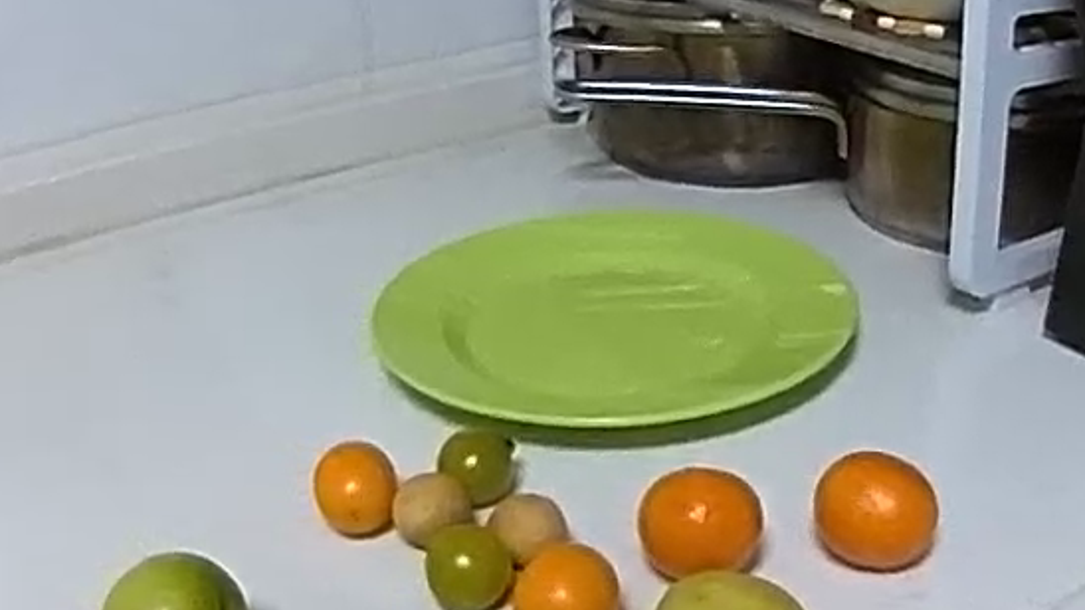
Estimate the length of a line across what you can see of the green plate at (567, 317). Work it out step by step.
Actual size ≈ 21.9 cm
Edges: (373, 320), (856, 320)
Size in the image = 856 − 373 = 483 px
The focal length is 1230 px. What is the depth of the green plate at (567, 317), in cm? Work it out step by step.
Distance = focal length × actual size / size in the image = 1230 × 21.9 / 483 = 55.8 cm
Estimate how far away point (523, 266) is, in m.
0.62
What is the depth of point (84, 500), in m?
0.45
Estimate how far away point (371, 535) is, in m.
0.43
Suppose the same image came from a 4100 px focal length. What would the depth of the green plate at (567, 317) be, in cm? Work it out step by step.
Distance = focal length × actual size / size in the image = 4100 × 21.9 / 483 = 185.9 cm
